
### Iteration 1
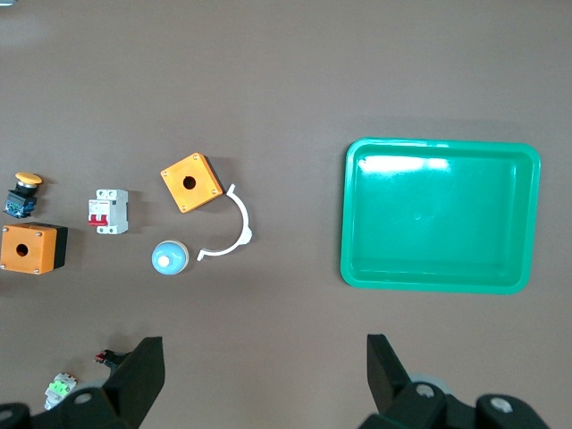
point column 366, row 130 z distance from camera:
61 cm.
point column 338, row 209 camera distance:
63 cm.
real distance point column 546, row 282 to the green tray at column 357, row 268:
35 cm.
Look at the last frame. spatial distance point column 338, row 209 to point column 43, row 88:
58 cm.

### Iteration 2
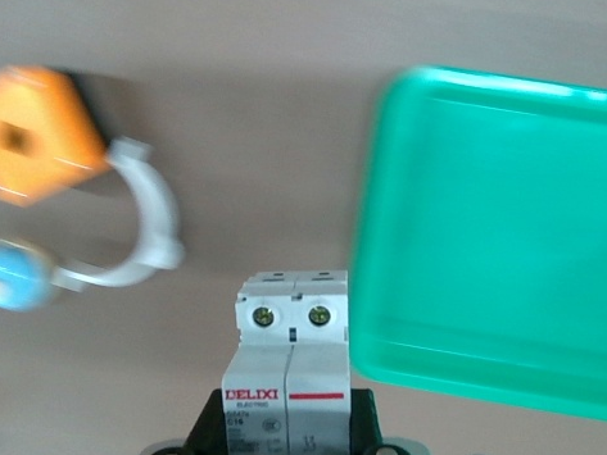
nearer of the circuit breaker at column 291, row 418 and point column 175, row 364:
The circuit breaker at column 291, row 418.
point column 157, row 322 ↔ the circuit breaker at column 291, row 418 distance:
36 cm.

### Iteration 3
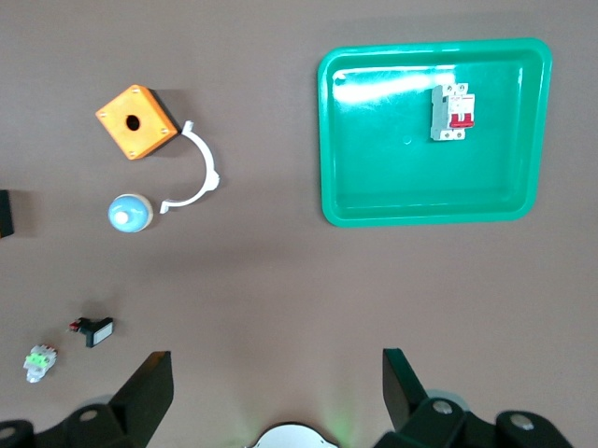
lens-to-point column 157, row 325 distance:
65 cm.
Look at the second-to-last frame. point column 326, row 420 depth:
14 cm.
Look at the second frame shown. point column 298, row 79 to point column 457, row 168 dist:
14 cm.
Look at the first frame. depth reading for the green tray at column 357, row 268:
63 cm.
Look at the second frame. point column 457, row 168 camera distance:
39 cm.
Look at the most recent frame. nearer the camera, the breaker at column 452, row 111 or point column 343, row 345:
The breaker at column 452, row 111.
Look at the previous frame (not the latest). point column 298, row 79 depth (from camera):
38 cm.
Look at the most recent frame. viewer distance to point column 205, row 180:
58 cm.
